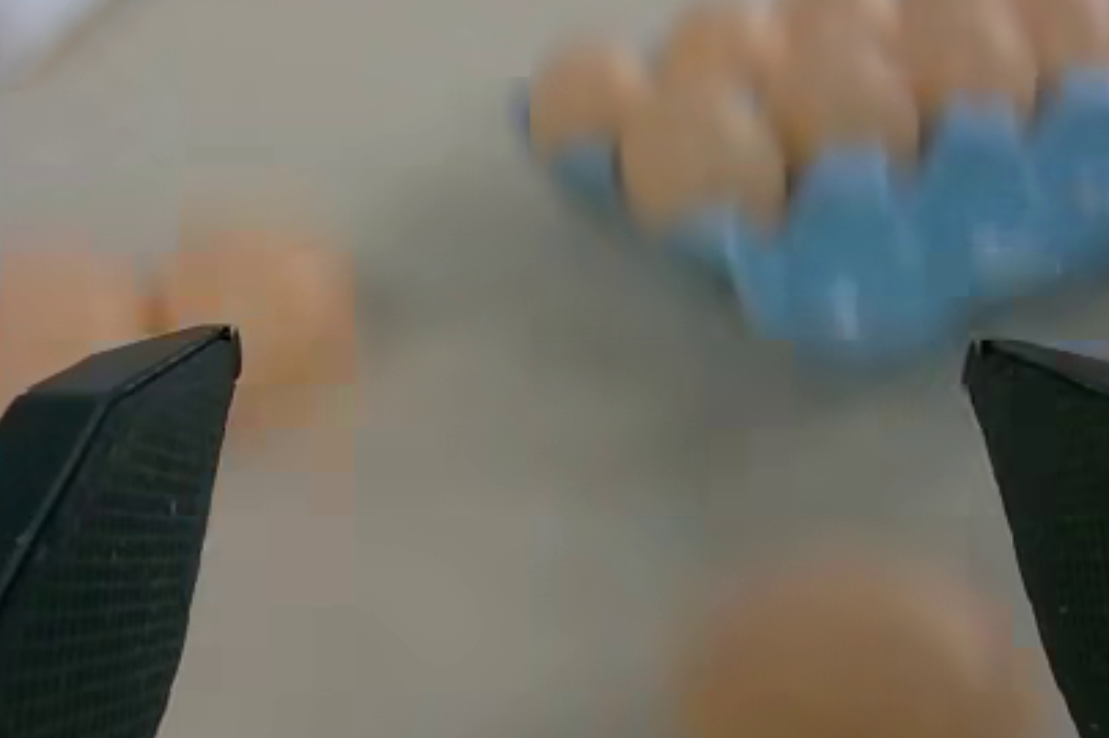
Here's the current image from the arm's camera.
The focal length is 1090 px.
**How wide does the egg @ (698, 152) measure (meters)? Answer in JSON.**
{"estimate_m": 0.037}

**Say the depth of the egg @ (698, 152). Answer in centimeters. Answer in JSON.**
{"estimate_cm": 25.4}

